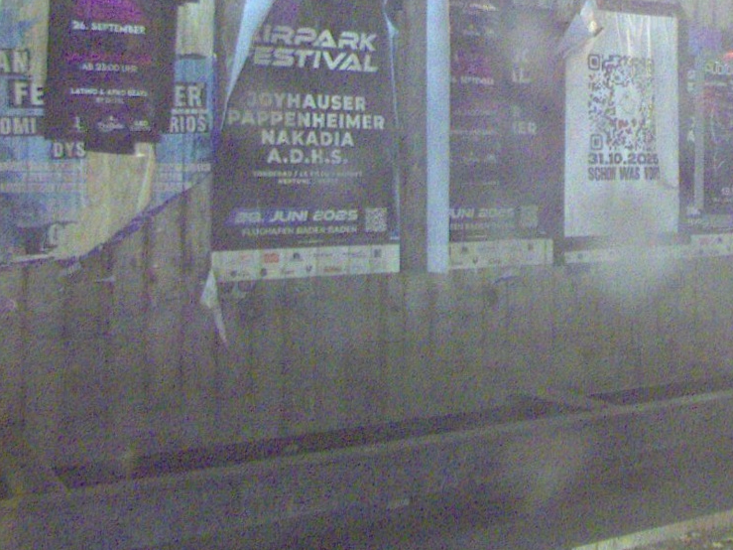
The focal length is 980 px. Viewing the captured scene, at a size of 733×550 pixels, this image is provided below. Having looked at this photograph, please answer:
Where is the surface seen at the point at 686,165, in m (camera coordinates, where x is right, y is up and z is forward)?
(1.21, 0.39, 3.59)

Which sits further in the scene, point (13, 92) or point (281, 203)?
point (281, 203)

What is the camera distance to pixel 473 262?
125 inches

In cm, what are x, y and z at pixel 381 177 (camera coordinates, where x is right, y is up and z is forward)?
(5, 29, 293)

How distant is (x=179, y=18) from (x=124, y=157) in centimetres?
39

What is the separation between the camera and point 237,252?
278 cm

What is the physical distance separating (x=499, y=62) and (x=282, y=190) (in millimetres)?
884

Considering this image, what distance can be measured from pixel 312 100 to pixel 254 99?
0.19m

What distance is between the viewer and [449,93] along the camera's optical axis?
3055 millimetres

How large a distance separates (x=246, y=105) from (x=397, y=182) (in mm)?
537

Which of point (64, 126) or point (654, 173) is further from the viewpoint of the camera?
point (654, 173)

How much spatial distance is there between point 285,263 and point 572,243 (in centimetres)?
110

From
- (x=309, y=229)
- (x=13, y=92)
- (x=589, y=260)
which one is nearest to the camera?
(x=13, y=92)

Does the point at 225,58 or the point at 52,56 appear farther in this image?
the point at 225,58

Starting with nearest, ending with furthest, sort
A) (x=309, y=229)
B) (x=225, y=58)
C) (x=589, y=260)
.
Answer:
(x=225, y=58) < (x=309, y=229) < (x=589, y=260)

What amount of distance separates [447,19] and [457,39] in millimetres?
89

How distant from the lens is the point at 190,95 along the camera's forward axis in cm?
268

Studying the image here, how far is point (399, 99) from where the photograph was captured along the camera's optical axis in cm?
301

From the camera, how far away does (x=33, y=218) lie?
250 centimetres

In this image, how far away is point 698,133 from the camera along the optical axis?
3.65 meters

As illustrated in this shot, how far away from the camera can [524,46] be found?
318 centimetres

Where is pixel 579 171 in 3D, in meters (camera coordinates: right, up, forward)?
(0.75, 0.35, 3.37)

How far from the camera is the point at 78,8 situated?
2517mm
